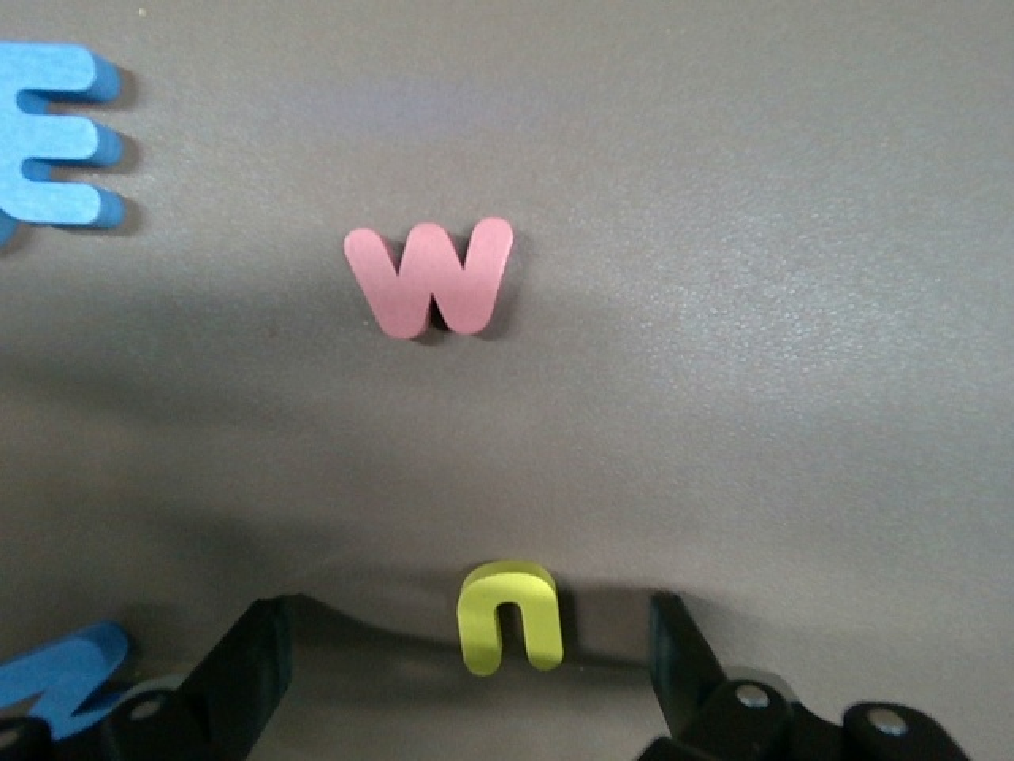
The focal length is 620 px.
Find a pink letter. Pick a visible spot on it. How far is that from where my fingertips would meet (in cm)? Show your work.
Where the fingertips would meet: pixel (470, 606), depth ≈ 16.4 cm
Pink letter: pixel (431, 273), depth ≈ 13.0 cm
Ahead = object depth - fingertip depth = 13.0 - 16.4 = -3.4 cm
Right of the fingertips ≈ -0.6 cm
Down from the fingertips ≈ -8.3 cm
Total distance = √(ahead² + right² + down²) = √((-3.4)² + (-0.6)² + (-8.3)²) = 9.0 cm
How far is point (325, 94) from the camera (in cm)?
13.5
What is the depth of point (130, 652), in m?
0.149
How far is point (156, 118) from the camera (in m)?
0.136
